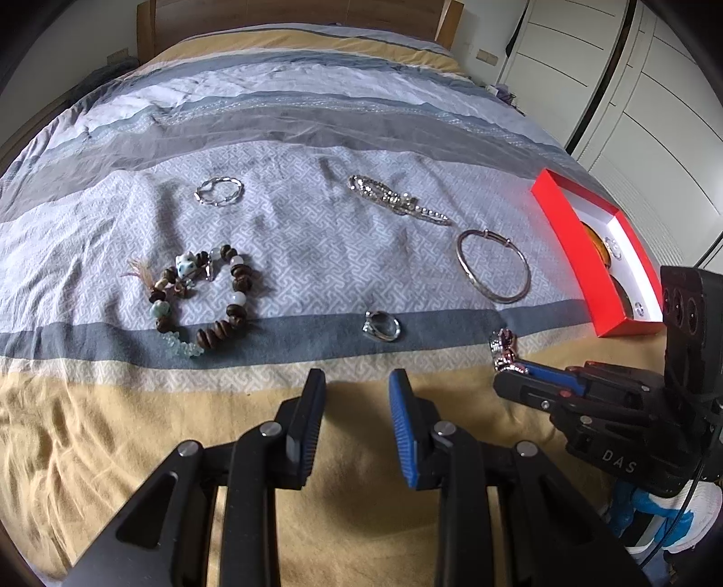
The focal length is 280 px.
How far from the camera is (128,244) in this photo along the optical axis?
0.468ft

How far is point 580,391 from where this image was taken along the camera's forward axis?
0.122 m

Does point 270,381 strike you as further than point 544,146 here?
No

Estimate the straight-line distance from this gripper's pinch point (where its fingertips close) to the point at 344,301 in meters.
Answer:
0.042

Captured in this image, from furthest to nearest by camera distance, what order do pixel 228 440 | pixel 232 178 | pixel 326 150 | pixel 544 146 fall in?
pixel 544 146, pixel 326 150, pixel 232 178, pixel 228 440

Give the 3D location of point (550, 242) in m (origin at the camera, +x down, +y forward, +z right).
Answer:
(-0.063, 0.229, 0.197)

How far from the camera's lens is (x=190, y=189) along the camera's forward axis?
0.593ft

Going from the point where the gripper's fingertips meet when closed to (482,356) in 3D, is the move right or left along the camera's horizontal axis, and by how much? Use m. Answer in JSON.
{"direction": "right", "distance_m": 0.076}

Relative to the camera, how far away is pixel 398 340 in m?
0.148

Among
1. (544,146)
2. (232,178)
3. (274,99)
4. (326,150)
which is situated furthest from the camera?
(544,146)

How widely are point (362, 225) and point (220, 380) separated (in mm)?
136

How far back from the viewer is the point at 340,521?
0.293 feet

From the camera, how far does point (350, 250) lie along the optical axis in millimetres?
173

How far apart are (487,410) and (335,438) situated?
0.087 m

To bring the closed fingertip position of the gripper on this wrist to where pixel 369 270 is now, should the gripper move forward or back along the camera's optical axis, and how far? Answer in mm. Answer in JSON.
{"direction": "forward", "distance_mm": 37}

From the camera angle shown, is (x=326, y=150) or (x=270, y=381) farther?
(x=326, y=150)

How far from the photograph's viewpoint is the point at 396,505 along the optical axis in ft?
0.318

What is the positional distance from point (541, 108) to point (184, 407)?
1990 millimetres

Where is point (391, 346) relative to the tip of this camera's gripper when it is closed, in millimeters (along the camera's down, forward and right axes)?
(-12, 14, 18)

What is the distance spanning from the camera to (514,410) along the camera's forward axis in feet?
0.456

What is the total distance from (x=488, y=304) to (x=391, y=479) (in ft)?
0.429

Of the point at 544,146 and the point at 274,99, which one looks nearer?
the point at 274,99

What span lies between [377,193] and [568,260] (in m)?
0.205

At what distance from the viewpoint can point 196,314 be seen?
130 millimetres

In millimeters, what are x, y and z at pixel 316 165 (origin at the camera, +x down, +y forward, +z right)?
(-118, 215, -35)

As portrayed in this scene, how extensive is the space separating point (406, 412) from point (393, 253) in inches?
4.58

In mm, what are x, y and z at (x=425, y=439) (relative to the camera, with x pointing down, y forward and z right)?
(41, 75, 20)
